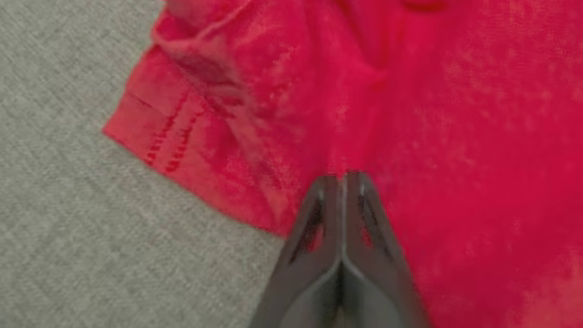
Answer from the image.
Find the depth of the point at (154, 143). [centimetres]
Roughly 11.4 centimetres.
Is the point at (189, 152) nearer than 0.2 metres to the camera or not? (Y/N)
Y.
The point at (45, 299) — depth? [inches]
Roughly 4.2 inches.
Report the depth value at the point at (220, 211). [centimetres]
Roughly 10.7 centimetres.
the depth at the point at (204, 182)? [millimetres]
Roughly 109 millimetres.
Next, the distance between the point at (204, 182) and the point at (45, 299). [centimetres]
Roughly 4.0 centimetres.
